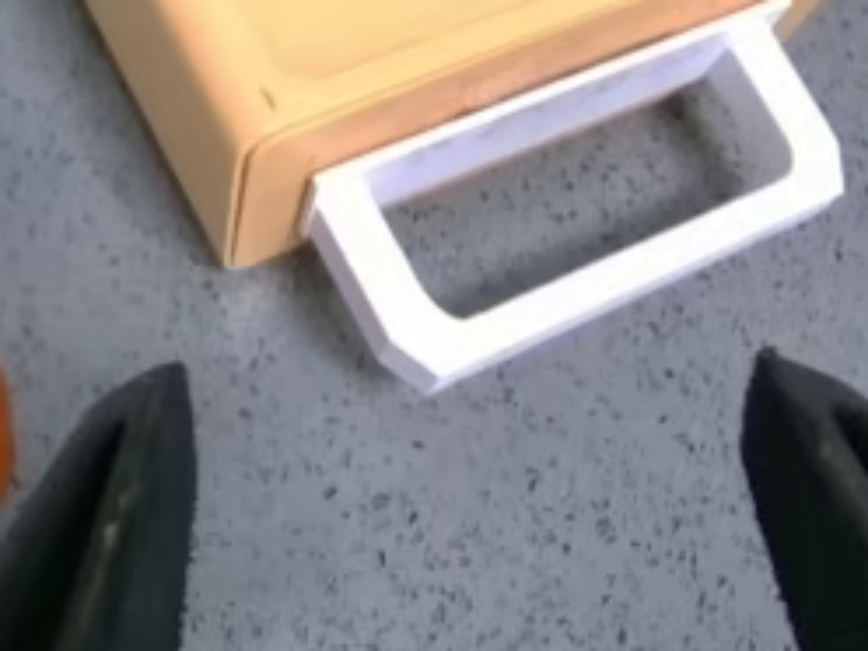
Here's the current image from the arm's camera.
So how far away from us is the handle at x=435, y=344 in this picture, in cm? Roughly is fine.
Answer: The camera is 28 centimetres from the handle at x=435, y=344.
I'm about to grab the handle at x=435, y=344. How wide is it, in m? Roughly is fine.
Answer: I'd estimate 0.06 metres.
